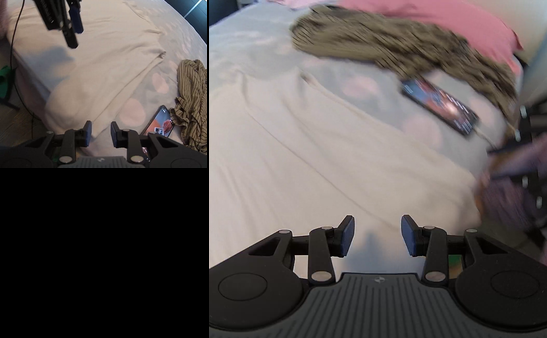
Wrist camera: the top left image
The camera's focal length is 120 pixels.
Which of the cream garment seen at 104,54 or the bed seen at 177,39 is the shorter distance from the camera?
The cream garment
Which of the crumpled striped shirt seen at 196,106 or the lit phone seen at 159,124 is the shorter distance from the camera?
The lit phone
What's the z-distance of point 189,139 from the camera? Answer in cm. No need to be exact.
28 cm
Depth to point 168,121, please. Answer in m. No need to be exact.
0.28 m
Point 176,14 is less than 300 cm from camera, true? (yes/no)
Yes
